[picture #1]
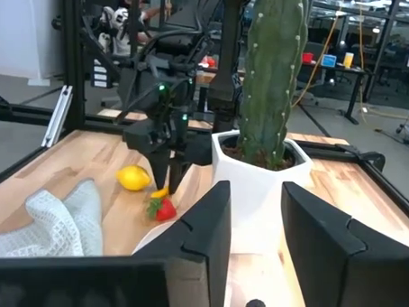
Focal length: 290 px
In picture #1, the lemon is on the left.
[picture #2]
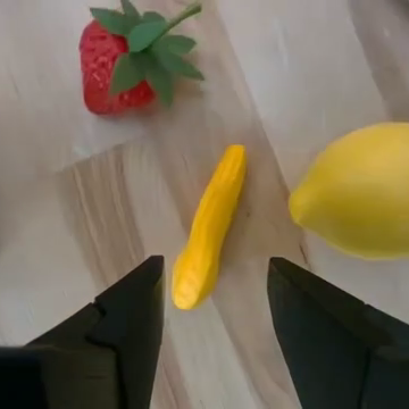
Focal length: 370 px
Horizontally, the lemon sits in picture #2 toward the right.
